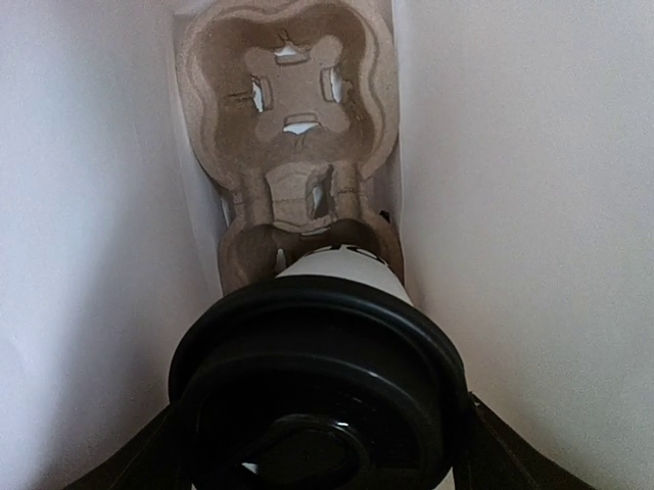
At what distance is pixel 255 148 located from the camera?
0.566 feet

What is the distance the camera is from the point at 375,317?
8.0 centimetres

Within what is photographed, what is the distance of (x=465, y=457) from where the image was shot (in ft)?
0.26

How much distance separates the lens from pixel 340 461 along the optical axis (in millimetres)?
75

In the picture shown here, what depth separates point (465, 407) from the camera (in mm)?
83

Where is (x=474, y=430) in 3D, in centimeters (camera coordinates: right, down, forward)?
(4.0, 4.8, 7.5)

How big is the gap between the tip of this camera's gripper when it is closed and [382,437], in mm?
25

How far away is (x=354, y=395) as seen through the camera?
7.3 centimetres

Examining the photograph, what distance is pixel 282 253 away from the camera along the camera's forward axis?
7.41 inches

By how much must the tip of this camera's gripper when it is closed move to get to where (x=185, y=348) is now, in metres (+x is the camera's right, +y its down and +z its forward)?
(-0.037, -0.024, -0.007)

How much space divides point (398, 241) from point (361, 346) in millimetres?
117

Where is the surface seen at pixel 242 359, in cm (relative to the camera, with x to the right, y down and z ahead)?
(-1.6, 2.5, 7.1)

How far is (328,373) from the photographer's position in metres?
0.07

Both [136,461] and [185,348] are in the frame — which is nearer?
[136,461]

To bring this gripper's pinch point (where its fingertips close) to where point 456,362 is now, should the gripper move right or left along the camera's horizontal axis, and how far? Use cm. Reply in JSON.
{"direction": "right", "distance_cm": 3.4}

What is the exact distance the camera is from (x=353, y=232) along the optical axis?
7.23 inches

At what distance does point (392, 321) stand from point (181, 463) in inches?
2.72

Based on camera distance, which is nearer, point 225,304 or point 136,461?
point 136,461

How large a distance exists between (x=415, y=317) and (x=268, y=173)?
11.9 centimetres

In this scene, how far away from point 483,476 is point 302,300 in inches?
2.55

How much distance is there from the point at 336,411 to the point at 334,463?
16mm

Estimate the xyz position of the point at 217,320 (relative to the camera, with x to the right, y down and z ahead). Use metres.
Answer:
(-0.025, 0.019, 0.083)

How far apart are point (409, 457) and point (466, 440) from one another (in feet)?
0.06
